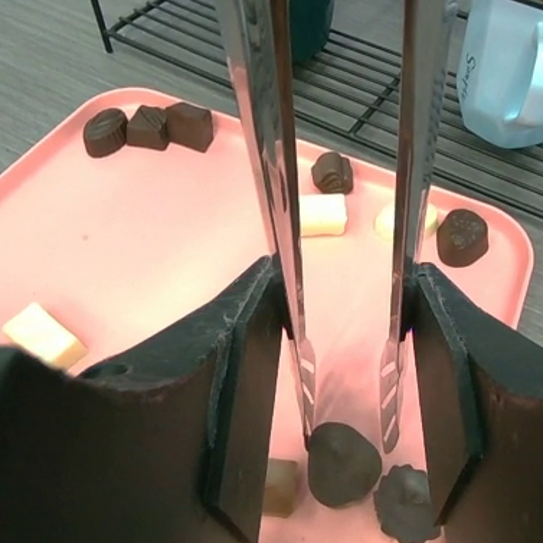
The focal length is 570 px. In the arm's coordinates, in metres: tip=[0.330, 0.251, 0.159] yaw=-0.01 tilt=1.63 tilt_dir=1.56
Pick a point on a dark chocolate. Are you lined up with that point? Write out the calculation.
Dark chocolate: pixel (342, 464)
Where the gripper would land if lowered straight down: (337, 440)
Error right in the picture: about 0.002 m
Error up in the picture: about -0.009 m
Picture right, in the arm's axes = (cos(yaw), sin(yaw)) = (cos(-0.01), sin(-0.01)) = (1.000, -0.010)
Picture up, in the arm's axes = (-sin(yaw), cos(yaw)) = (0.010, 1.000)
Move = error right * picture right + error up * picture up = 0.002 * (1.000, -0.010) + (-0.009) * (0.010, 1.000) = (0.002, -0.009) m
Target = tip + move = (0.330, 0.251) + (0.002, -0.009) = (0.332, 0.242) m
Length of the move = sqrt(0.002^2 + (-0.009)^2) = 0.009 m
Lined up (within 0.02 m)? 0.009 < 0.02, so yes
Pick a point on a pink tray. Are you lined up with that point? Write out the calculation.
Pink tray: pixel (154, 241)
Where the gripper would land if lowered straight down: (337, 440)
Error right in the picture: about -0.107 m
Error up in the picture: about 0.116 m
Picture right, in the arm's axes = (cos(yaw), sin(yaw)) = (cos(-0.01), sin(-0.01)) = (1.000, -0.010)
Picture up, in the arm's axes = (-sin(yaw), cos(yaw)) = (0.010, 1.000)
Move = error right * picture right + error up * picture up = -0.107 * (1.000, -0.010) + 0.116 * (0.010, 1.000) = (-0.106, 0.117) m
Target = tip + move = (0.330, 0.251) + (-0.106, 0.117) = (0.224, 0.368) m
Length of the move = sqrt((-0.106)^2 + 0.117^2) = 0.158 m
Lined up (within 0.02 m)? 0.158 >= 0.02, so no
